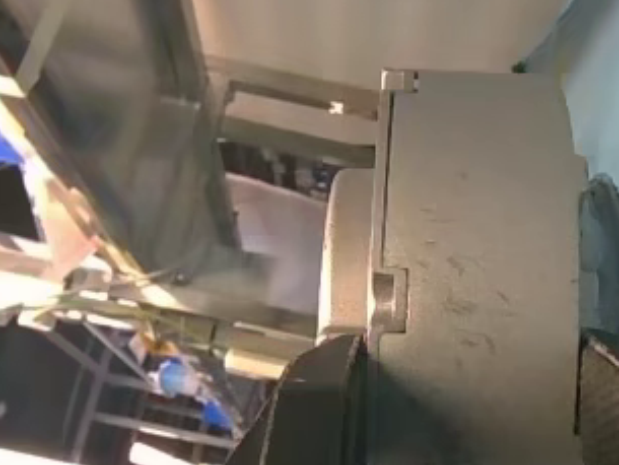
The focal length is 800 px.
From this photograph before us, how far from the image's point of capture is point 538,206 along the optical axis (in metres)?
0.101

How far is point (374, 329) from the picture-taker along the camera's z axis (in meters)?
0.097

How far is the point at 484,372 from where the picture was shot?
9.4cm

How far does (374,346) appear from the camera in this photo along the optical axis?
0.315 feet

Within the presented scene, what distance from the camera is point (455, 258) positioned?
9.9 cm

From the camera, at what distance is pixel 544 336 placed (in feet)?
0.308

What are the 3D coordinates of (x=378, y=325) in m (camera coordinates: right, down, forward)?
(0.009, 0.011, 0.097)

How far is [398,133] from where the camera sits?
4.38 inches

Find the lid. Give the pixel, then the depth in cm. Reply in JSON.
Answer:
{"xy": [350, 258], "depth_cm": 11.5}

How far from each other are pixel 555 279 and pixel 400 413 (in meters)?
0.025

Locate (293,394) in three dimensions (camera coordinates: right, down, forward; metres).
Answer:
(-0.001, 0.016, 0.079)

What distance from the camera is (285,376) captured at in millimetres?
85
